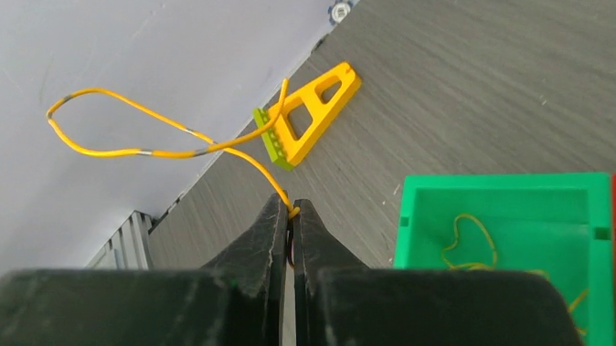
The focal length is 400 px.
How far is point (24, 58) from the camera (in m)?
0.458
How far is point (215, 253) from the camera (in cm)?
50.6
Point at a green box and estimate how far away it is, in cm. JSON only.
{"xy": [542, 213], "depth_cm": 27.3}
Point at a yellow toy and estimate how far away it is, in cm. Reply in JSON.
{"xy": [289, 147], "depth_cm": 47.2}
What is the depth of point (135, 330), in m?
0.031
